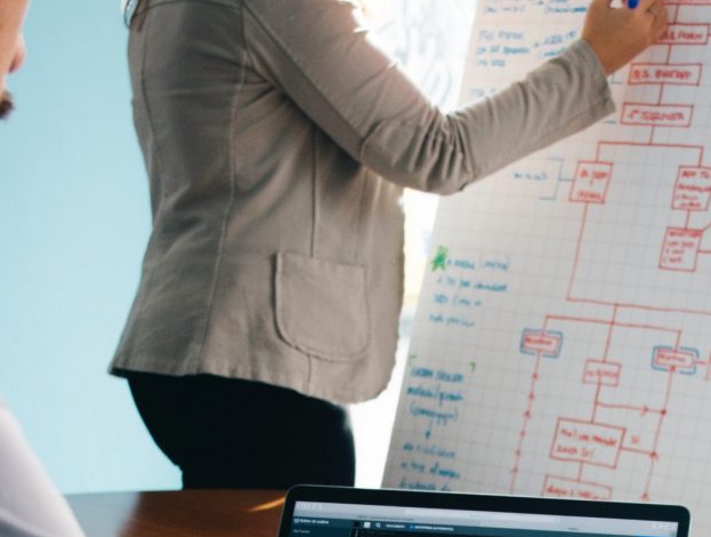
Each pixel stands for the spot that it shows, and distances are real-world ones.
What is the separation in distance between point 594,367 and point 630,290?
0.40 ft

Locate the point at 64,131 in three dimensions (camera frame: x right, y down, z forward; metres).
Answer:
(-0.68, -0.32, 2.82)

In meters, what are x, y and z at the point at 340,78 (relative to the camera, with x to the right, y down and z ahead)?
(-0.02, -0.24, 1.52)

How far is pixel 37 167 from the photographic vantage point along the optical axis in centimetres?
277

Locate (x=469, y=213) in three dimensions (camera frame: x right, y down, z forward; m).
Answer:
(0.18, -0.09, 1.88)

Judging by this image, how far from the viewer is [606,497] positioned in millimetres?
1625

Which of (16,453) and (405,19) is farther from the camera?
(405,19)

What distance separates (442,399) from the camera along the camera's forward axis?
5.95 ft

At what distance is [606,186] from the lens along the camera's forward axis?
1.75m

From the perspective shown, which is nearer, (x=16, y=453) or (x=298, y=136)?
(x=16, y=453)

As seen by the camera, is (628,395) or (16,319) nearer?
(628,395)

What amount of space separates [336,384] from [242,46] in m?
0.46

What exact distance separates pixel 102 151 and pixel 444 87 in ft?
2.94

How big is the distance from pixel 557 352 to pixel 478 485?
0.23m

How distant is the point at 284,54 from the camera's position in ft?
5.01

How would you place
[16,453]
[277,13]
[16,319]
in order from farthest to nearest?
[16,319] > [277,13] > [16,453]

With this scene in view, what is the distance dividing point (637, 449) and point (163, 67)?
0.83 m

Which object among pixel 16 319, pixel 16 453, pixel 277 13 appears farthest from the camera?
pixel 16 319

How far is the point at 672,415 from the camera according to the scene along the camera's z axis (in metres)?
1.61

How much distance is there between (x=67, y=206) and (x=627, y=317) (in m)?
1.59

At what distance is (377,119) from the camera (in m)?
1.54

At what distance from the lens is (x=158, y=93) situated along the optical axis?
162 centimetres

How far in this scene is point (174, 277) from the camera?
63.3 inches
